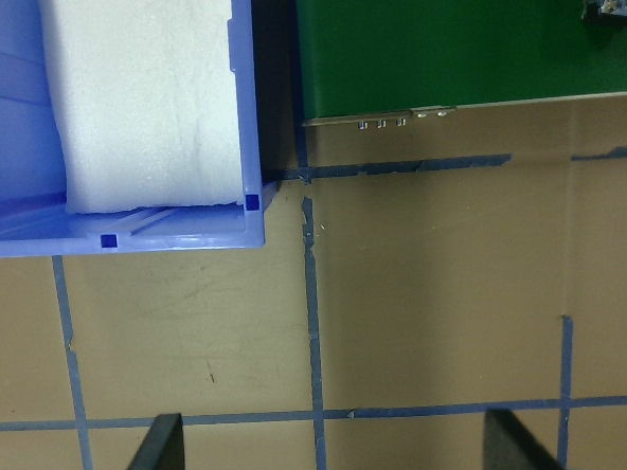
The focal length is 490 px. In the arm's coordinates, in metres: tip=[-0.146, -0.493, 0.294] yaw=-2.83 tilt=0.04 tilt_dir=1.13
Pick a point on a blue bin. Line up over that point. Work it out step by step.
Blue bin: pixel (6, 163)
Going straight down, the gripper lands at: (314, 263)
Offset right in the picture ≈ -0.223 m
Offset up in the picture ≈ 0.095 m
Picture right, in the arm's axes = (cos(yaw), sin(yaw)) = (cos(-2.83), sin(-2.83)) = (-0.952, -0.307)
Picture up, in the arm's axes = (-sin(yaw), cos(yaw)) = (0.307, -0.952)
Move = offset right × picture right + offset up × picture up = -0.223 × (-0.952, -0.307) + 0.095 × (0.307, -0.952) = (0.241, -0.022) m
Goal = tip + move = (-0.146, -0.493) + (0.241, -0.022) = (0.095, -0.515) m
Distance to move = √(0.241² + (-0.022)²) = 0.242 m
Lined up before the move (within 0.02 m)? 0.242 ≥ 0.02, so no
